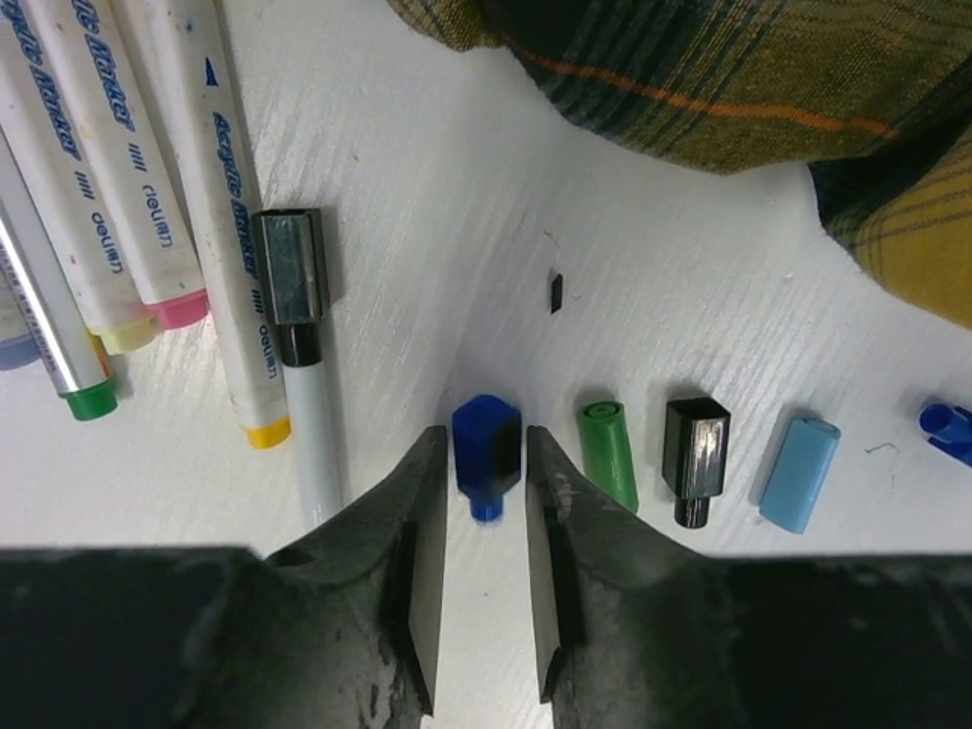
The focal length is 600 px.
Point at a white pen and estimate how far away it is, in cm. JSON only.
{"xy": [79, 31], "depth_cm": 10.7}
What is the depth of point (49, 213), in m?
0.11
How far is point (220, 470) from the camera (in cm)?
14.7
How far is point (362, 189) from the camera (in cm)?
12.9
